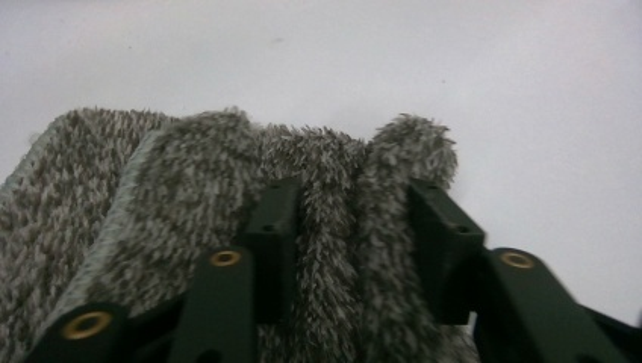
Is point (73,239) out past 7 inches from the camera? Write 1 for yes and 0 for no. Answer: 0
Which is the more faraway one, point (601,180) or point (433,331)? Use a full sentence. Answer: Between point (601,180) and point (433,331), the object deeper in the scene is point (601,180).
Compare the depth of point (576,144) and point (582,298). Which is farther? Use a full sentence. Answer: Out of point (576,144) and point (582,298), the one further from the camera is point (576,144).
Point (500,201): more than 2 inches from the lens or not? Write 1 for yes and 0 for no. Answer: 1
